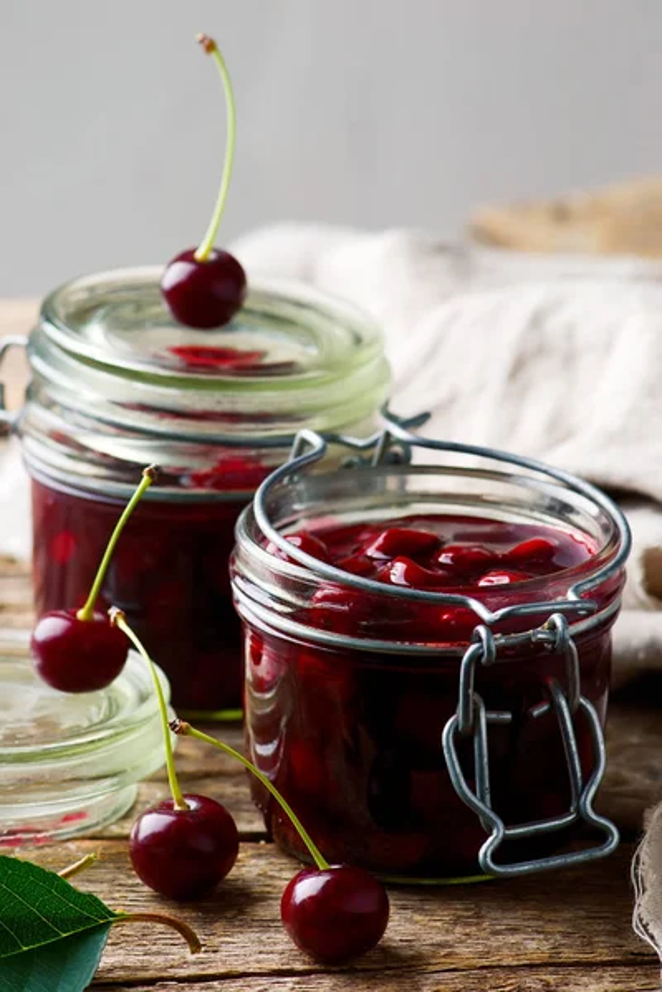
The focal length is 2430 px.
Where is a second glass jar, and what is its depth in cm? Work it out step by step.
Pixel: (189, 435)
Endpoints: (116, 604), (255, 283)
Apparent span = sqrt((255 - 116)^2 + (604 - 283)^2) = 350 px
Actual span ≈ 8.8 cm
Depth = focal length * actual span / apparent span = 2430 * 8.8 / 350 = 61.1 cm
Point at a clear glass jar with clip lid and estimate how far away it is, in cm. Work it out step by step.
Pixel: (431, 655)
Endpoints: (391, 424), (474, 873)
Apparent span = sqrt((474 - 391)^2 + (873 - 424)^2) = 457 px
Actual span ≈ 9.9 cm
Depth = focal length * actual span / apparent span = 2430 * 9.9 / 457 = 52.6 cm
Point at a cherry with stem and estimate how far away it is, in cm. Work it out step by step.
Pixel: (179, 822)
Endpoints: (119, 610), (196, 898)
Apparent span = sqrt((196 - 119)^2 + (898 - 610)^2) = 298 px
Actual span ≈ 6.4 cm
Depth = focal length * actual span / apparent span = 2430 * 6.4 / 298 = 52.2 cm
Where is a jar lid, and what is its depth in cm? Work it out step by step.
Pixel: (215, 364)
Endpoints: (30, 341), (388, 374)
Apparent span = sqrt((388 - 30)^2 + (374 - 341)^2) = 360 px
Actual span ≈ 9.1 cm
Depth = focal length * actual span / apparent span = 2430 * 9.1 / 360 = 61.4 cm
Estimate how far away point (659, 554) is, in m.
0.642
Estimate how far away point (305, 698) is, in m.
0.526
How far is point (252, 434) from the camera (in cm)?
60.4
